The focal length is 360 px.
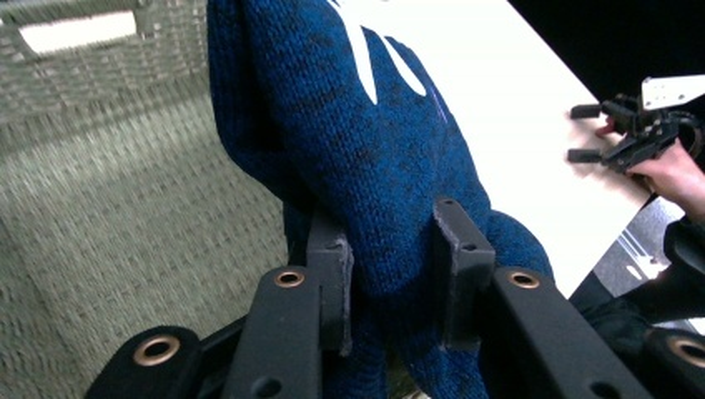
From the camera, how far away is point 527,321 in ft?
0.198

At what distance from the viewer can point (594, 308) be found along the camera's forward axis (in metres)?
0.560

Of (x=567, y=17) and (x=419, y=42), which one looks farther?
(x=567, y=17)

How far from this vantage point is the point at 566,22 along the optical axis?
0.725 m

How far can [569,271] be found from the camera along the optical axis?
1.541ft

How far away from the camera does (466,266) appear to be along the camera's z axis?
0.252 feet

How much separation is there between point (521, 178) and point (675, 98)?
8.27 inches

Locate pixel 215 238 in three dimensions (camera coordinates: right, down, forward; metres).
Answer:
(-0.133, 0.037, 0.348)

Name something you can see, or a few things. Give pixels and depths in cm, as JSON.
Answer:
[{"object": "blue knit garment", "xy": [366, 142], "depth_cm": 8.5}]

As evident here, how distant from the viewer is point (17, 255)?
0.961 ft

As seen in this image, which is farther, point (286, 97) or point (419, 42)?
point (419, 42)

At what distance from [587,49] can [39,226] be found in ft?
3.000

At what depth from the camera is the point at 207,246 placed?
1.123 ft

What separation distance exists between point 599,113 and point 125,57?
2.131 feet

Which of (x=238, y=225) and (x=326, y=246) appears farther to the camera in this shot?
(x=238, y=225)

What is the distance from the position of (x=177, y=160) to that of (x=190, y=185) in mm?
31

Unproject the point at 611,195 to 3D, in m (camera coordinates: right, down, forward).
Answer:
(0.397, -0.007, 0.551)

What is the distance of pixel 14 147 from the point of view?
32.3 cm
